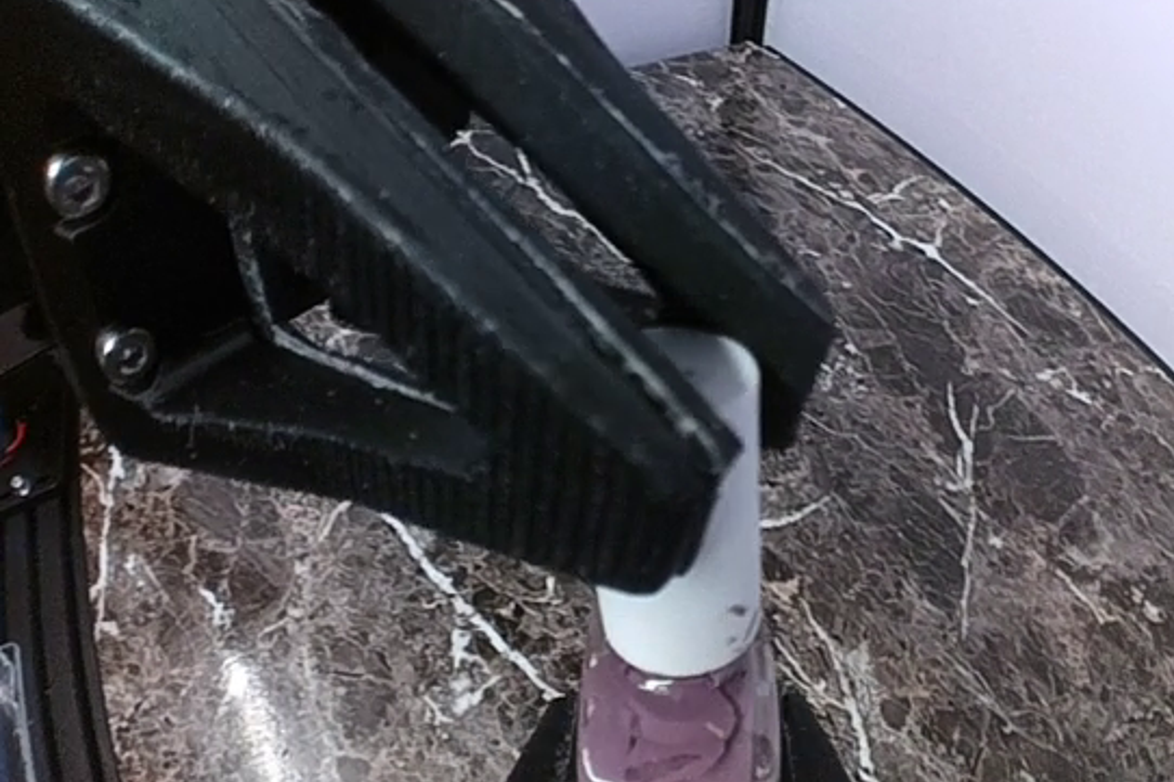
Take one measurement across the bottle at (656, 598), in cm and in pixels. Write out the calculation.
True size ≈ 1.6 cm
Edges: (598, 598), (759, 598)
Size in the image = 759 − 598 = 161 px
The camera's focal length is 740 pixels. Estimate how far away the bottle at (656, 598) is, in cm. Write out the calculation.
Depth = focal length × true size / size in the image = 740 × 1.6 / 161 = 7.4 cm
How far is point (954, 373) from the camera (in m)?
0.462
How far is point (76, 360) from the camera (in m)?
0.064
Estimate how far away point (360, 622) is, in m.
0.335
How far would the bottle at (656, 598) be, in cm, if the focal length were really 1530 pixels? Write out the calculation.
Depth = focal length × true size / size in the image = 1530 × 1.6 / 161 = 15.2 cm
